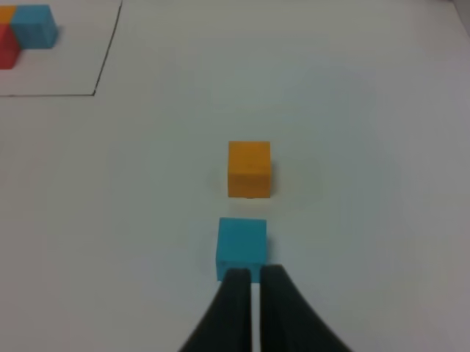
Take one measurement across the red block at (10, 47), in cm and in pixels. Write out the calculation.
Actual size ~ 5.0 cm
Endpoints: (10, 27), (10, 68)
Size in the image = 68 - 27 = 41 px
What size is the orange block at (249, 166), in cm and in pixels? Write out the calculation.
Actual size ~ 5.5 cm
Endpoints: (249, 141), (249, 197)
Size in the image = 197 - 141 = 56 px
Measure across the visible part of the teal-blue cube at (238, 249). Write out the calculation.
Actual size ~ 4.0 cm
Endpoints: (217, 248), (266, 251)
Size in the image = sqrt((266 - 217)**2 + (251 - 248)**2) = 49 px
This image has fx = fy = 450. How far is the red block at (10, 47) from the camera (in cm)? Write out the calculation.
Distance from the camera = focal length * actual size / size in the image = 450 * 5.0 / 41 = 54.9 cm
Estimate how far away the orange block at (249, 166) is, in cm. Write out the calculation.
Distance from the camera = focal length * actual size / size in the image = 450 * 5.5 / 56 = 44.2 cm
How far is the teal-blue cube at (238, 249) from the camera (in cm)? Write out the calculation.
Distance from the camera = focal length * actual size / size in the image = 450 * 4.0 / 49 = 36.7 cm
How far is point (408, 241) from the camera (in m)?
0.412
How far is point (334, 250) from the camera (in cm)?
40.6
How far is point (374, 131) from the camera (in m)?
0.497
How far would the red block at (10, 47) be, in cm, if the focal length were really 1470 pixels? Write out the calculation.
Distance from the camera = focal length * actual size / size in the image = 1470 * 5.0 / 41 = 179.3 cm
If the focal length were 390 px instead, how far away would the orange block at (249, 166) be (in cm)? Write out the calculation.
Distance from the camera = focal length * actual size / size in the image = 390 * 5.5 / 56 = 38.3 cm
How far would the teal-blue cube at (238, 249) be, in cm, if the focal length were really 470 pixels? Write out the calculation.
Distance from the camera = focal length * actual size / size in the image = 470 * 4.0 / 49 = 38.4 cm
